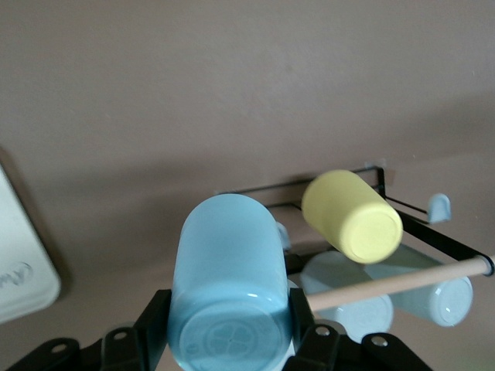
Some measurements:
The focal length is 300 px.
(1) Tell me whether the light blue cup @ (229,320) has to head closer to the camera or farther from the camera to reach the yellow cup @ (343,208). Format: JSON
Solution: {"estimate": "farther"}
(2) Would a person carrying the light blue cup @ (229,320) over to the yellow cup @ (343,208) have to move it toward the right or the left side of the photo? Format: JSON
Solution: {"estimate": "right"}
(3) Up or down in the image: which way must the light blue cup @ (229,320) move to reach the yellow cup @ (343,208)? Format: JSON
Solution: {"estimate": "up"}
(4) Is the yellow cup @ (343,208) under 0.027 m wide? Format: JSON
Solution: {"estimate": false}
